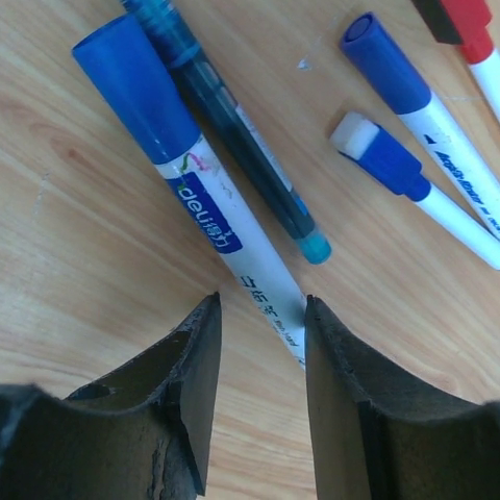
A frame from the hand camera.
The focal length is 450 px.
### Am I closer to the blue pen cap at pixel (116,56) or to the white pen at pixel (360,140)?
The white pen.

